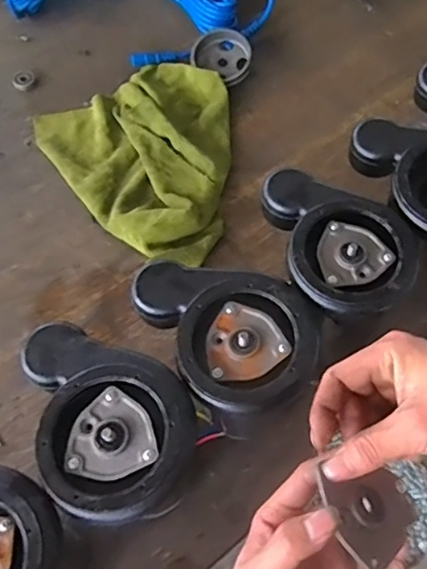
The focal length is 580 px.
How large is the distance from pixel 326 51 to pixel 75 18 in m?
0.418

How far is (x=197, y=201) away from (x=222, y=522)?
1.267ft

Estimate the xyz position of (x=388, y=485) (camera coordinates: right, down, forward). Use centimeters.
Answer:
(11.2, 12.9, 36.1)

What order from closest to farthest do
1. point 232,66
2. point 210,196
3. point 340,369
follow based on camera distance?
point 340,369 < point 210,196 < point 232,66

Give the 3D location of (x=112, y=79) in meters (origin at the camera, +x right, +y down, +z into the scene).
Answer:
(-0.152, -0.312, 0.893)

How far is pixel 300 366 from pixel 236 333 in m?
0.060

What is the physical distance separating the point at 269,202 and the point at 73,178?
34.4cm

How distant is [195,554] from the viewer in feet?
1.887

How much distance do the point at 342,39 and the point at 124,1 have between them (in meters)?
0.374

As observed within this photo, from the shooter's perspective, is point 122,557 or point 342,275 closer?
point 342,275

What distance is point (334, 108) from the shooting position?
837 millimetres

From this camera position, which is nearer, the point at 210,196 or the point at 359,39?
the point at 210,196

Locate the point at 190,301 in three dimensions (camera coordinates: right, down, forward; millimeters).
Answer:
(-18, 15, 497)

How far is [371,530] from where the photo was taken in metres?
0.336

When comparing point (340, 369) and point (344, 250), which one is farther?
point (344, 250)

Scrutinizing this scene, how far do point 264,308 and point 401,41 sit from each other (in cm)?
62.7

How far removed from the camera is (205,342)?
48.2 cm

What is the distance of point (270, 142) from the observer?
32.12 inches

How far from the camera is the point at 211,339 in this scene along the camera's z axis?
0.485 metres

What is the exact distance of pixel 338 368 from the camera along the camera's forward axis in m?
0.362

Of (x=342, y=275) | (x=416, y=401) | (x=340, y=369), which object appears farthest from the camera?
(x=342, y=275)

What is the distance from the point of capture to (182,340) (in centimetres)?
47.4

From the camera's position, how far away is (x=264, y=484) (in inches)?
23.63
